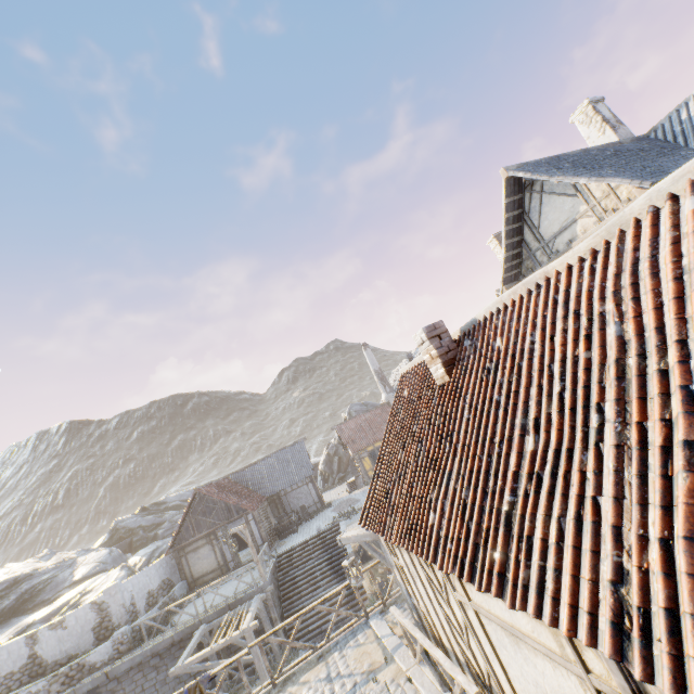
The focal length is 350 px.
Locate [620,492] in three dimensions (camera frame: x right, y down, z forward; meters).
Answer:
(2.27, 1.21, 2.88)

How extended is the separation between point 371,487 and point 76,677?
19712mm

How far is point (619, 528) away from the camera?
109 inches

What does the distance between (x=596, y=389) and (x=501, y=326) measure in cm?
243

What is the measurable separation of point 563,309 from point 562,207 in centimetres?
757

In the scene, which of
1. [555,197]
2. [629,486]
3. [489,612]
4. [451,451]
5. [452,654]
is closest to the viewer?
[629,486]

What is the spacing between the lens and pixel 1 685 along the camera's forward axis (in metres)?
16.9

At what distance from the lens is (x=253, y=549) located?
1827cm

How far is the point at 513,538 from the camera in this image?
12.6 feet

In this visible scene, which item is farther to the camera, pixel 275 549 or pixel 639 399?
pixel 275 549

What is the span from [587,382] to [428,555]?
342 centimetres

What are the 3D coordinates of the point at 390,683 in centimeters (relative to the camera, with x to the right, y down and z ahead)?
(94, 721, 743)

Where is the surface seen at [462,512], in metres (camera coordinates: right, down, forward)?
(1.59, 2.28, 4.79)

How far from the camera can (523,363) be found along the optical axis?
4883 mm

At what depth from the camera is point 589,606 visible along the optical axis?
2.73 m

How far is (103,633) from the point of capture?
1780 cm

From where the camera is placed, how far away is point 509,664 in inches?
169

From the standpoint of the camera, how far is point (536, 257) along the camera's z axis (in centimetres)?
1141

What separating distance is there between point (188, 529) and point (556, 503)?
2603 centimetres

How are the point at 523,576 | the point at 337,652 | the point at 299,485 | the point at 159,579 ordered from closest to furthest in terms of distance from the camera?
1. the point at 523,576
2. the point at 337,652
3. the point at 159,579
4. the point at 299,485

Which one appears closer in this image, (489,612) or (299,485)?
(489,612)

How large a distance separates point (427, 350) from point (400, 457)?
2495mm

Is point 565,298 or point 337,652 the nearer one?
point 565,298
